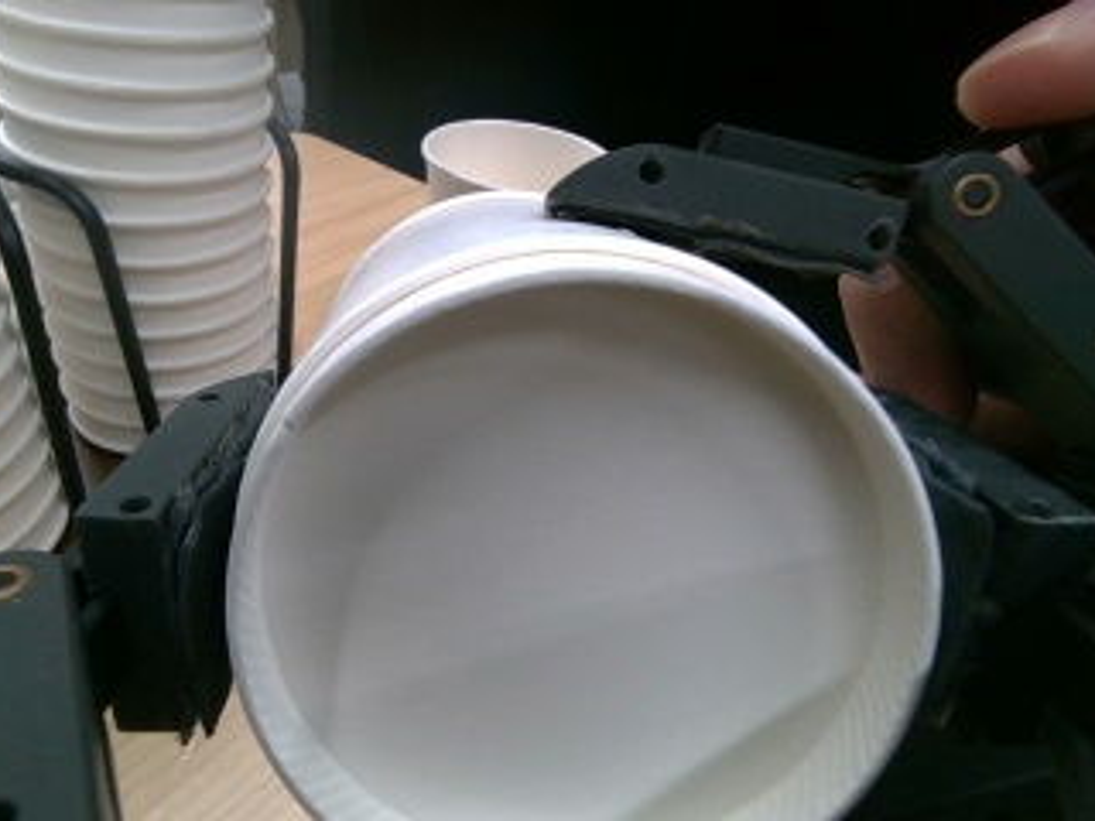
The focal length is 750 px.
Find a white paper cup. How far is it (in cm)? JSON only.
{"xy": [580, 470], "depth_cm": 7.5}
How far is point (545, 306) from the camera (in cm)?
7.0
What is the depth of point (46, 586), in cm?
6.6
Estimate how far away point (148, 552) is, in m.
0.07
